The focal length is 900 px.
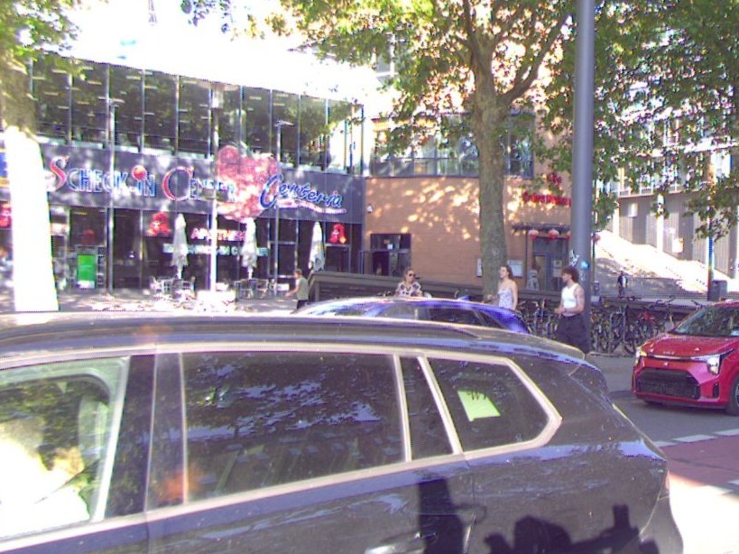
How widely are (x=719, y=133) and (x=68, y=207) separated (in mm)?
29882

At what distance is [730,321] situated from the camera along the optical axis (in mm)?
12947

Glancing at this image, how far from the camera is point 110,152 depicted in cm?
4006

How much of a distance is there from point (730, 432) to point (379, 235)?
41.5 metres

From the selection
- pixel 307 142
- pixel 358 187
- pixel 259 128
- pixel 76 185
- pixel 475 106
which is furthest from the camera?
pixel 259 128

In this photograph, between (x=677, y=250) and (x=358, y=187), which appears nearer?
(x=358, y=187)

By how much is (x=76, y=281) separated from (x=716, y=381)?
3408 cm

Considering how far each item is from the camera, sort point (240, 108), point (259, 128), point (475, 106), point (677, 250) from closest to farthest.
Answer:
point (475, 106), point (240, 108), point (259, 128), point (677, 250)

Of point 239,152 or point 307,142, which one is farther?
point 307,142

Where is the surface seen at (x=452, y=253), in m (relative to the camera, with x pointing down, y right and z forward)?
(-1.10, 4.26, 44.97)

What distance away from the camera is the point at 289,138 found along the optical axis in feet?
170

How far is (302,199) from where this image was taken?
149 ft

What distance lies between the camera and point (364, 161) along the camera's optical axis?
4717 cm

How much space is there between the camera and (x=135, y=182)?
41510mm

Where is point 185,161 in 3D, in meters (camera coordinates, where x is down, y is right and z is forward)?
(-5.07, -8.20, 42.59)

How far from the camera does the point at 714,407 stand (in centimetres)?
1139

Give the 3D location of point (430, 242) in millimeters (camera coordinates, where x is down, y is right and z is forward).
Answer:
(-1668, 3185, 45281)

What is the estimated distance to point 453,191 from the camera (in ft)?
148

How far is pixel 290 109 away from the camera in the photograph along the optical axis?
50.8 meters

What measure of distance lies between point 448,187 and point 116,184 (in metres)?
15.4

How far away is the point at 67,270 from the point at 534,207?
22.6m

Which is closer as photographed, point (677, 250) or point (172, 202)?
point (172, 202)

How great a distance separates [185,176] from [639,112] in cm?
2355
